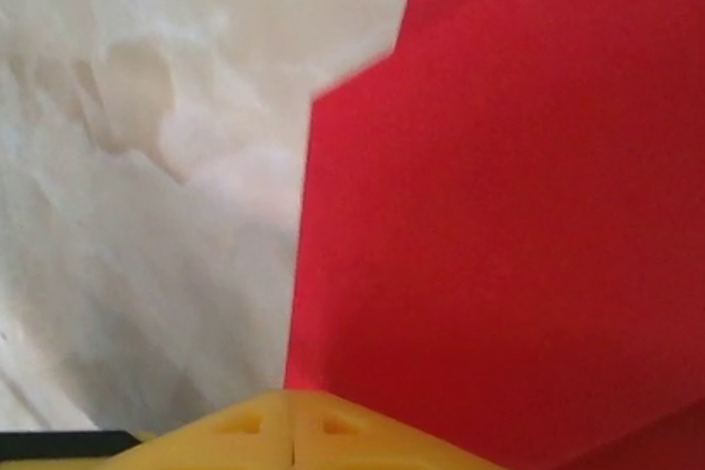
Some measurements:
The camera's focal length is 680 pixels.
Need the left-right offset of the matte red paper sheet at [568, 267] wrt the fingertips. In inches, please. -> Just about 1.2 in right.
